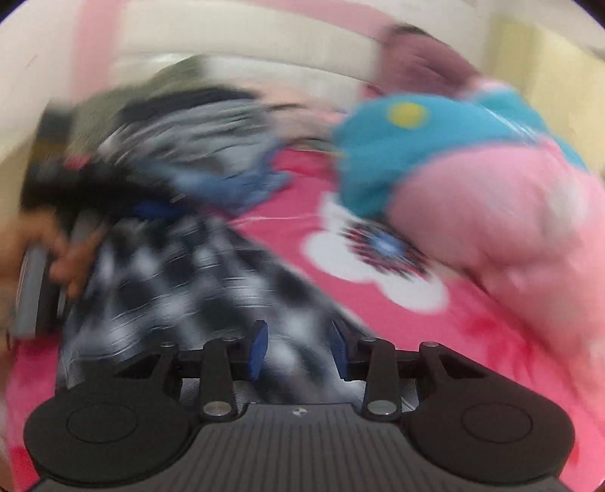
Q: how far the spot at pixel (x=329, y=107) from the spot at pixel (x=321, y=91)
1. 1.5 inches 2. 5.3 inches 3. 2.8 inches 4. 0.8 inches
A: 2
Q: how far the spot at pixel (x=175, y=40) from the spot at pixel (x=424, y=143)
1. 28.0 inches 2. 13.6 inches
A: 1
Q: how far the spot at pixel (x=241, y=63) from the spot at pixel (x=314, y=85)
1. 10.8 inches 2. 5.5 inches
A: 1
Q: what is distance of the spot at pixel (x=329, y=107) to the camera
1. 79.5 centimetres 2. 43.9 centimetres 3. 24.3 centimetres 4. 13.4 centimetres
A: 1
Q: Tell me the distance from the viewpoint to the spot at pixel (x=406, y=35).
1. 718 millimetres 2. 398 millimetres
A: 1
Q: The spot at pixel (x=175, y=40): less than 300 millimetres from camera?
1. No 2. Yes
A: 1
